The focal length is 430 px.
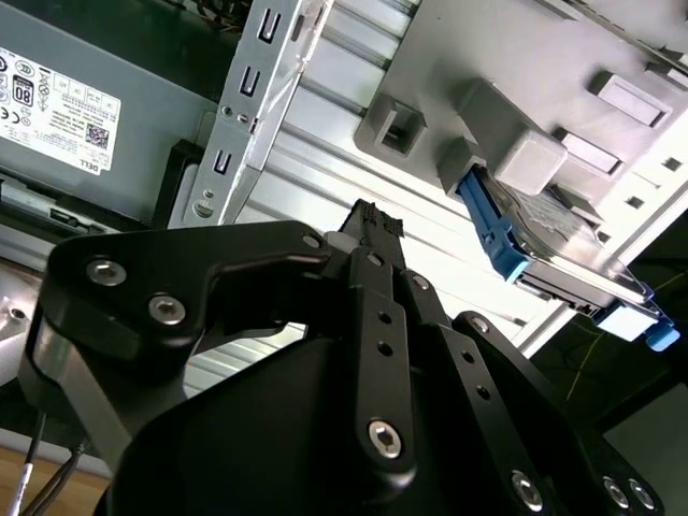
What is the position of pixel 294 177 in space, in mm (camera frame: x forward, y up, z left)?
(375, 69, 43)

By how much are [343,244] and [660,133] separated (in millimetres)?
332

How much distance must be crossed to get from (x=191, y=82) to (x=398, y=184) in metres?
0.215

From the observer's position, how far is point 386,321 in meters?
0.095

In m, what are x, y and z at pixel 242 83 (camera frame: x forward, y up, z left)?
(0.169, 0.069, 0.040)

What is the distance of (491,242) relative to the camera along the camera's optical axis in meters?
0.246

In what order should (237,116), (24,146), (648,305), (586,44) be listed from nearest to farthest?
(237,116) → (24,146) → (648,305) → (586,44)

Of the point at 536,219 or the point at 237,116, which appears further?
the point at 536,219

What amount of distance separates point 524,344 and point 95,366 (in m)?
0.473

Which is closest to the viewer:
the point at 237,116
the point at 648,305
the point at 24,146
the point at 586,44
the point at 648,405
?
the point at 237,116

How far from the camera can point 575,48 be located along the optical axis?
30.1 cm

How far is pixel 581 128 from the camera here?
0.330 m

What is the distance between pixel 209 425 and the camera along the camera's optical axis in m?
0.062

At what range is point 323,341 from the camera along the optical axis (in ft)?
0.295

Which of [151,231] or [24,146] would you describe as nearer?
[151,231]

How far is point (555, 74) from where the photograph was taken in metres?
0.312

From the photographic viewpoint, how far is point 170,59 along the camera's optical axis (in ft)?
0.674

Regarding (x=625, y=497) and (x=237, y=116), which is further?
(x=237, y=116)

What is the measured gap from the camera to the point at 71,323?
69 mm

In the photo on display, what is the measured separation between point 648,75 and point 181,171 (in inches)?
12.97

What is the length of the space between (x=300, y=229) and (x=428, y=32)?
9.95 inches

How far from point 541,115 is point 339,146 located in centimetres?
16.1

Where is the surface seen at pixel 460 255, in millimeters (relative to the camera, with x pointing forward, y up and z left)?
(410, 0, -114)
